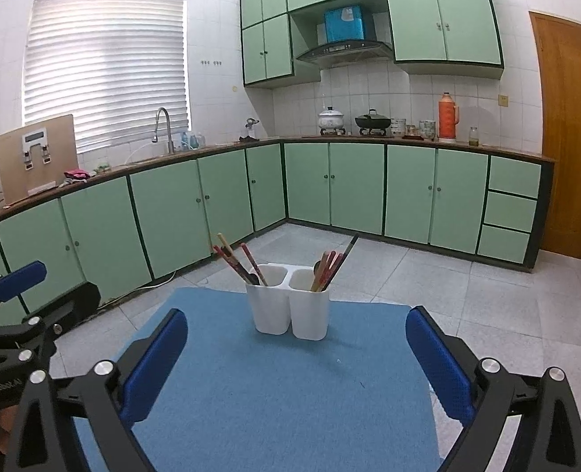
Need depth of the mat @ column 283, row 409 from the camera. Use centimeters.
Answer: It's 34.9cm away.
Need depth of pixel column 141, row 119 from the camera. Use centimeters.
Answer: It's 173.9cm away.
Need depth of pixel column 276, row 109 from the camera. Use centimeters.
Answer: It's 282.8cm away.
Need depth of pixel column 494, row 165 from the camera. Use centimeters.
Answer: It's 129.7cm away.
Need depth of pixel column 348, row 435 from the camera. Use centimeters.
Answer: It's 29.5cm away.
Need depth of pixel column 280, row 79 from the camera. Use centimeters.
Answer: It's 224.3cm away.
